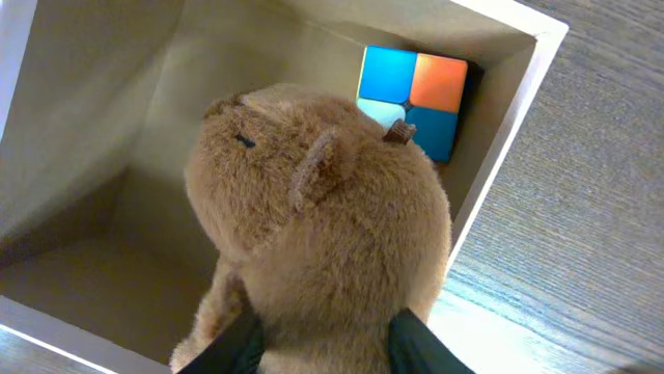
The end effector points straight at the brown teddy bear near (319,198) after shifting 0.2 cm to the left and 3.3 cm up.
To grasp the colourful cube near (411,82), the jaws have to slide right.
The axial distance from the jaws to the colourful cube near (411,82) is 9.7 cm.
In the gripper's frame, the colourful cube near (411,82) sits relative to its pointing line, up or down, at 4.9 cm up.
